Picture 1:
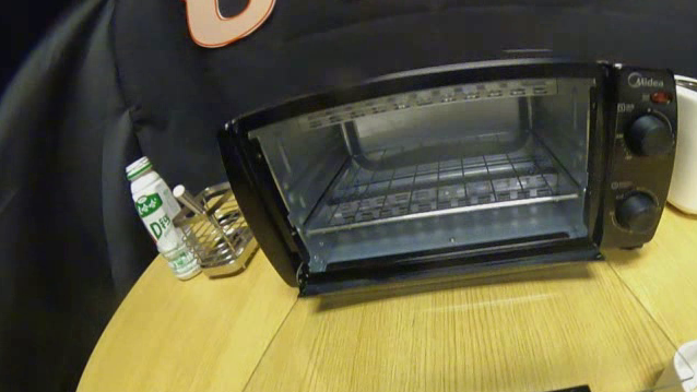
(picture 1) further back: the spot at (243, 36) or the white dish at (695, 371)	the spot at (243, 36)
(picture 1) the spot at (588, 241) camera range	9 inches
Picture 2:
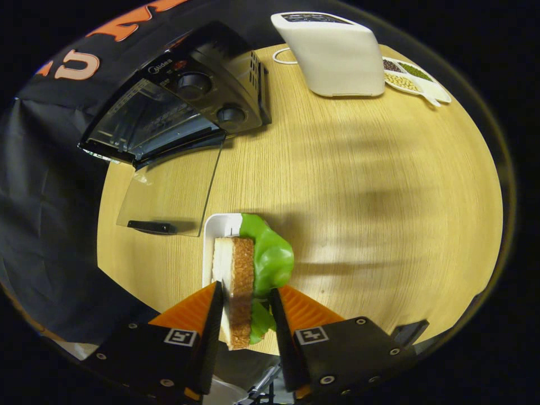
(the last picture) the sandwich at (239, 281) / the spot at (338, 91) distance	11 inches
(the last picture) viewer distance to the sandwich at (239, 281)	5 inches
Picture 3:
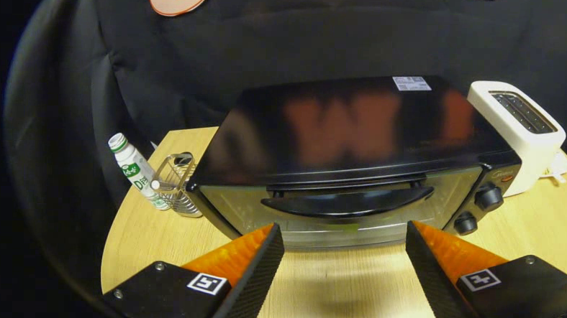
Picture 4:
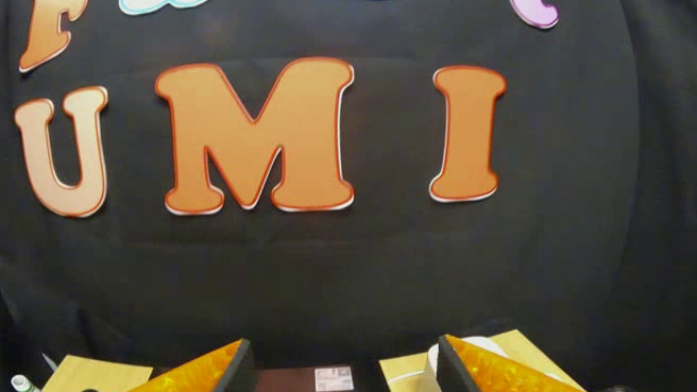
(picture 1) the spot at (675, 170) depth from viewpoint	10 inches
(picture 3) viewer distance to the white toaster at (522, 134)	7 inches
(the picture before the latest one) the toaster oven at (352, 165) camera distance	7 inches
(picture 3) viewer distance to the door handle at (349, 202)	7 inches
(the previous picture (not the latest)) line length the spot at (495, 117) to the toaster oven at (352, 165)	11 inches
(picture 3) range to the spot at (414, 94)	10 inches
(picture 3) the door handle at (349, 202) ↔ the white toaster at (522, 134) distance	11 inches
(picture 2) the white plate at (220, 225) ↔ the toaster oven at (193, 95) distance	7 inches
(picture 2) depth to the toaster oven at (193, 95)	6 inches
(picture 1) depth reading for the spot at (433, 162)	17 inches
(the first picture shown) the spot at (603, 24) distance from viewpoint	19 inches
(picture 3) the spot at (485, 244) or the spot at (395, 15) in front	the spot at (485, 244)
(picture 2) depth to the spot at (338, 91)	8 inches
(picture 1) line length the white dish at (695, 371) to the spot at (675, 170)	11 inches
